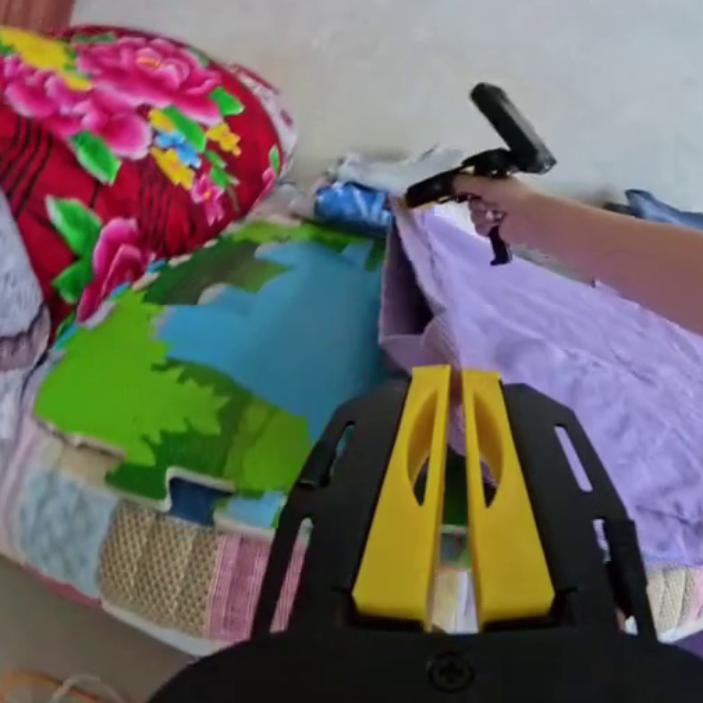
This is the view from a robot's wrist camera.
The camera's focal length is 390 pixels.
Pick the nearer of point (132, 393) and point (286, 209). -> point (132, 393)
How much more remote from the camera is point (514, 59) than point (391, 458)? A rough figure will do. -> 87 cm
Work out how far point (622, 159) is from the camera's viewpoint. A rough figure will do. -> 104 cm
